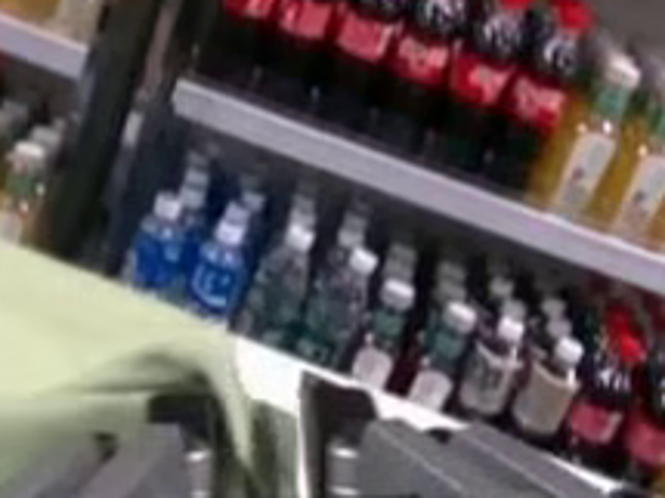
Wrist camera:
Q1. Would point (499,103) be more than 0.57 m from the camera in this shot?
(A) Yes
(B) No
A1. A

Q2. Tell me the distance from the viewpoint to point (450,162).
(A) 1.22 m
(B) 0.61 m
A2. A

Q3. Is point (561,41) more distant from the camera than 0.8 m?
(A) Yes
(B) No
A3. A

Q4. Which one's further back, point (644,317) or point (366,38)?
(A) point (644,317)
(B) point (366,38)
A4. A

Q5. Give the depth of point (388,304) relative to the camera.
(A) 2.37 m
(B) 1.24 m
A5. B

